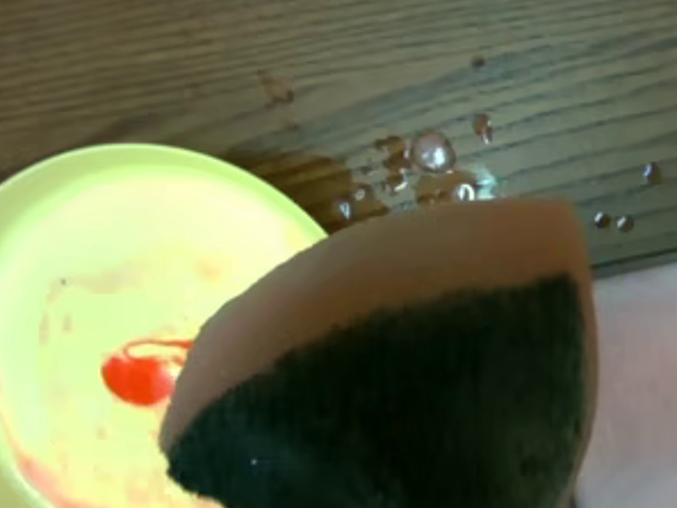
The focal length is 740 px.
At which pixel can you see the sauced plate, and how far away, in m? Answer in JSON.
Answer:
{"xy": [67, 386], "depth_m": 0.322}

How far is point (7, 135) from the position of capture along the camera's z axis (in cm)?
35.0

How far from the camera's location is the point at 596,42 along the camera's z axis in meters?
0.296

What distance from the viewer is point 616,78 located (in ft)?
0.964

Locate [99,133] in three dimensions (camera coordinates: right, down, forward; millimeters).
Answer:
(-99, -51, 341)

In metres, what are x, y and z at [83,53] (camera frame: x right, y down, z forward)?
(-0.105, -0.085, 0.343)

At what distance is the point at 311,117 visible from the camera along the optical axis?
321 mm

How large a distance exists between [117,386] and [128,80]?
129 mm

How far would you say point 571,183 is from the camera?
0.297 metres

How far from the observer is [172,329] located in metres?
0.313

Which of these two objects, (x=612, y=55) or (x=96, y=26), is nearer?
(x=612, y=55)

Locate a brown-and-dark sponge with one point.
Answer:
(397, 406)

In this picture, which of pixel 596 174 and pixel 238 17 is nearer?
pixel 596 174

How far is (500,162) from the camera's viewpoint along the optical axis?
30.4cm

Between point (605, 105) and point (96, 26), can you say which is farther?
point (96, 26)

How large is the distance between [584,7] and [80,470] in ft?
0.929

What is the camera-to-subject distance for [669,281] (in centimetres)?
28.2

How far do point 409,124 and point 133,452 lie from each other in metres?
0.178

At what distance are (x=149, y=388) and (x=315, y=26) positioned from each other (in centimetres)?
16.5
